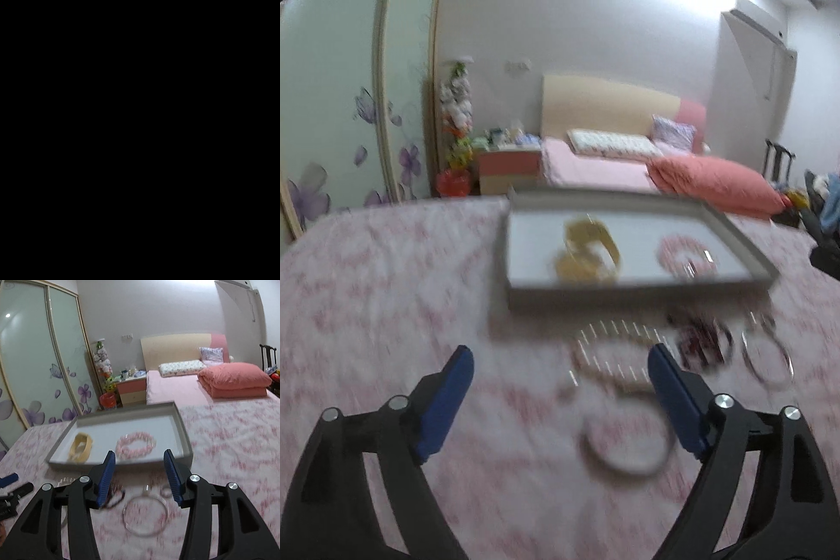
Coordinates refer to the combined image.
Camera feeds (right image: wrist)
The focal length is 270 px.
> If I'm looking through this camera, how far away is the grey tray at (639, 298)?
0.225 m.
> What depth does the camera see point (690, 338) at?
0.212 m.
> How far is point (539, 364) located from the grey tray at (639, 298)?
0.103 m.
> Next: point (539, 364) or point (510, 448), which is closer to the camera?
Point (510, 448).
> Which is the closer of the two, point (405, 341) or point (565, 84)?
Point (405, 341).
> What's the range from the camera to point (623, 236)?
0.332 m.
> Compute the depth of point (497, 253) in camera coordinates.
0.285 m.
